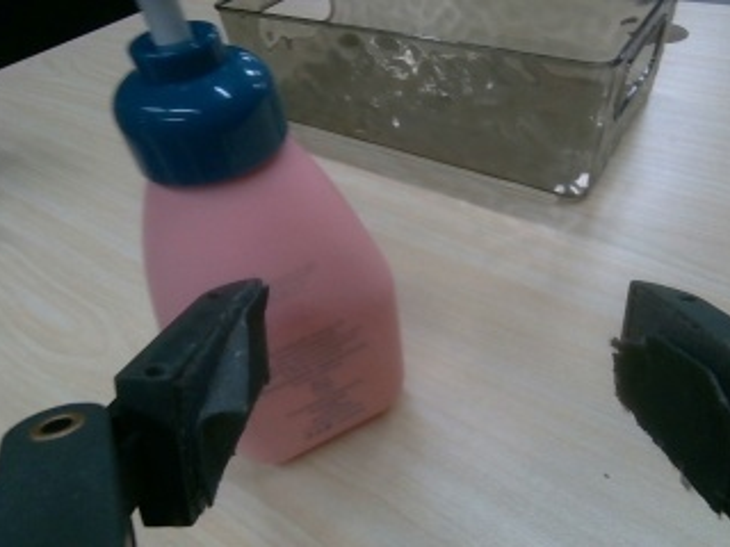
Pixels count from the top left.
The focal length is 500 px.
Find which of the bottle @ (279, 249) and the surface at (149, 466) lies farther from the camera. The more distant is the bottle @ (279, 249).
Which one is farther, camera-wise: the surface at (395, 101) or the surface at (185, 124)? The surface at (395, 101) is the farther one.
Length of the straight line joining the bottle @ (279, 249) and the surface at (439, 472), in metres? ~0.103 m
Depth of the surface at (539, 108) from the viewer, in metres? 0.239 m, roughly.
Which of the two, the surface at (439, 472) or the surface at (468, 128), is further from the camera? I'd go with the surface at (468, 128).
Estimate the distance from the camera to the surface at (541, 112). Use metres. It's about 0.240 m away.
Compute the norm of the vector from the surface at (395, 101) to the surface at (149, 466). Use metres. Somewhere around 0.258 m.
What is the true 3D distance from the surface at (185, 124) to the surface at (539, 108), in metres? Approximately 0.187 m.
